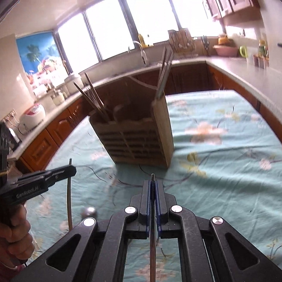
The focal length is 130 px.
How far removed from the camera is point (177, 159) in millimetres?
277

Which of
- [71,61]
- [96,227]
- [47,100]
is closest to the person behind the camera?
[96,227]

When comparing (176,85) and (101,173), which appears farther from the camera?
(176,85)

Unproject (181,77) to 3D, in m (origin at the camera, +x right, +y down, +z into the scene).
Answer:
(0.385, -0.639, 1.182)

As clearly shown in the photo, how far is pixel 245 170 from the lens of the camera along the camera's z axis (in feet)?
0.637

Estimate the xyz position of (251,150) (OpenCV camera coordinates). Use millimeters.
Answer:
(240, 17, 217)

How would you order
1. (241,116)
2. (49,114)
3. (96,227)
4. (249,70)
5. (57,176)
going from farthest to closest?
1. (49,114)
2. (249,70)
3. (241,116)
4. (57,176)
5. (96,227)

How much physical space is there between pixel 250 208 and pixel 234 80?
63.1 cm

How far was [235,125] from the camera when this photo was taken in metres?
0.293

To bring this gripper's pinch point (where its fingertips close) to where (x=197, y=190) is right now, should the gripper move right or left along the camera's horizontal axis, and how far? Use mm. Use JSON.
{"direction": "right", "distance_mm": 87}

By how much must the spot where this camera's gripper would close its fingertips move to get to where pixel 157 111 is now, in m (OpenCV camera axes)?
(0.015, -0.091, 0.082)

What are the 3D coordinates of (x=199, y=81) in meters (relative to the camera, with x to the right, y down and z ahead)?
(0.578, -0.607, 1.153)

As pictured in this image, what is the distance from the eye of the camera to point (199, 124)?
34.6cm

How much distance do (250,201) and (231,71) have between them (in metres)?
0.686

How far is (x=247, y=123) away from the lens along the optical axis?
11.03 inches

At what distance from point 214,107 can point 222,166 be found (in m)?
0.253

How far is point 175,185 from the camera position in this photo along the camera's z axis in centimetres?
23.0

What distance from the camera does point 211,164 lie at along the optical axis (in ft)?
0.771

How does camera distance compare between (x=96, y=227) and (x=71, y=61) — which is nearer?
(x=96, y=227)

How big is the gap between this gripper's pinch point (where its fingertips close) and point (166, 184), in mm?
125

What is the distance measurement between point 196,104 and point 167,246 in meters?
0.434

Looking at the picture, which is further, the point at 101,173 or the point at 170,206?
the point at 101,173

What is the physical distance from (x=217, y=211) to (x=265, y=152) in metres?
0.178

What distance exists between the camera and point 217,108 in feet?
1.236

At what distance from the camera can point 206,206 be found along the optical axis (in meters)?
0.179

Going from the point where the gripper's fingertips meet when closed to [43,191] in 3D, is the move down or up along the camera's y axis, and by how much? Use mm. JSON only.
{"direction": "down", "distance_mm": 20}

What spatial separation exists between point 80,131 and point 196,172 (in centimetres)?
53.0
